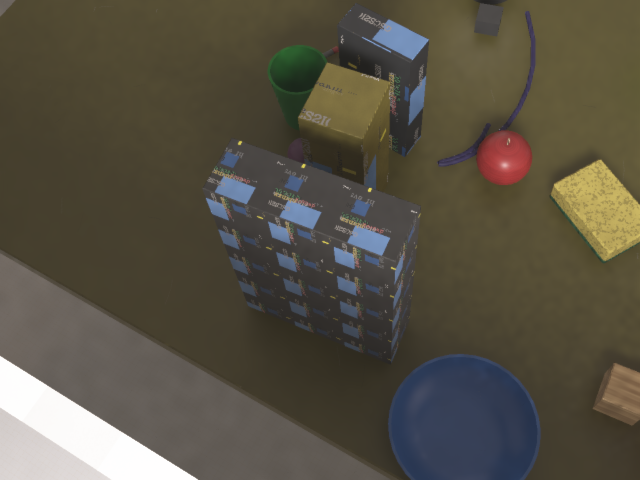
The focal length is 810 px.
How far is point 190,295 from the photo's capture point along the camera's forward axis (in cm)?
92.9

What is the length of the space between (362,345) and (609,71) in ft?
1.590

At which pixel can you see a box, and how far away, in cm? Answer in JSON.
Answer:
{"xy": [391, 62], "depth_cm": 84.6}

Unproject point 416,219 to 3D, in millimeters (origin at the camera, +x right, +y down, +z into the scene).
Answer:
(78, -17, 659)

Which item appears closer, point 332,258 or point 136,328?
point 332,258

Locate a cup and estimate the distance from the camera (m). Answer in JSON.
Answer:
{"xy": [295, 77], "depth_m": 1.001}

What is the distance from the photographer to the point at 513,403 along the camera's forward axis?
0.835m

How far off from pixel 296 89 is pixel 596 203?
0.385 m

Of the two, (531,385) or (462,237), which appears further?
(462,237)

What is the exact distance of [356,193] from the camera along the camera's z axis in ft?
2.178

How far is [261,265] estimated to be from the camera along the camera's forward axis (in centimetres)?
77.9

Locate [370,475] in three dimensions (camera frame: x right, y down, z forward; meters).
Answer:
(0.094, 0.438, 1.512)

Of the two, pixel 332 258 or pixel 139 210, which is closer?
pixel 332 258

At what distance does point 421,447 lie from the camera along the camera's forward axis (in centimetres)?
83.3

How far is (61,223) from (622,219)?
652 millimetres

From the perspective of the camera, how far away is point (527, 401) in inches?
32.30

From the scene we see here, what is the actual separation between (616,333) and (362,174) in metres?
0.327

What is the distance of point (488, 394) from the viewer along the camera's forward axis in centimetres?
84.9

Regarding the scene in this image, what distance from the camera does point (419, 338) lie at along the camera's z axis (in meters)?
0.889
